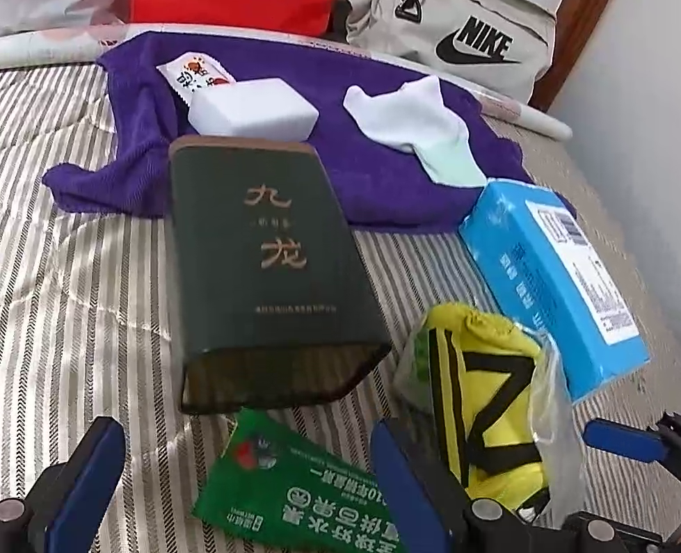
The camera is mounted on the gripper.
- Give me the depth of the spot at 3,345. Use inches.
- 6.2 inches
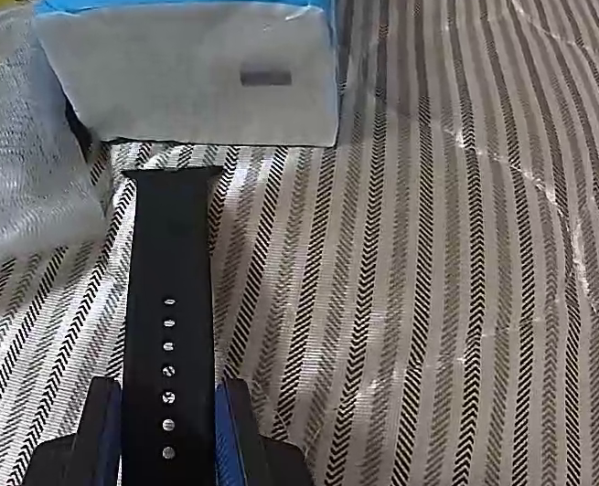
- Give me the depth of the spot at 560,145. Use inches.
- 7.5 inches
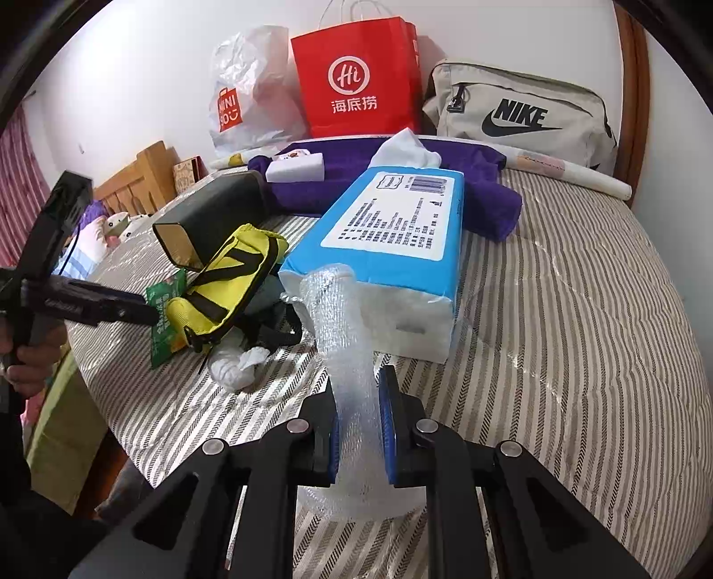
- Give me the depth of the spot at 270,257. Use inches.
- 7.1 inches
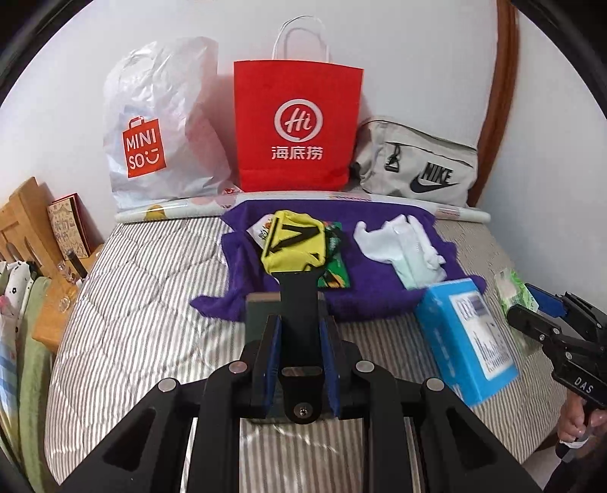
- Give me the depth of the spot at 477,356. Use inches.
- 7.2 inches
